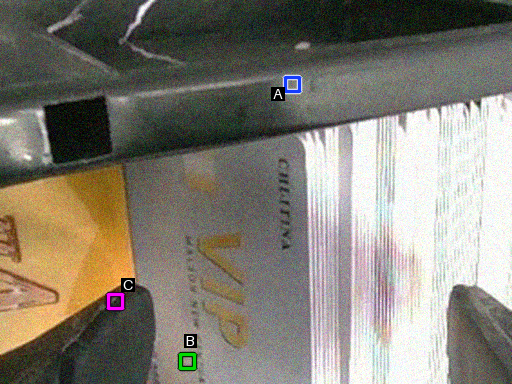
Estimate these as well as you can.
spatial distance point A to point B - 9 cm.
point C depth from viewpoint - 13 cm.
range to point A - 10 cm.
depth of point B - 18 cm.
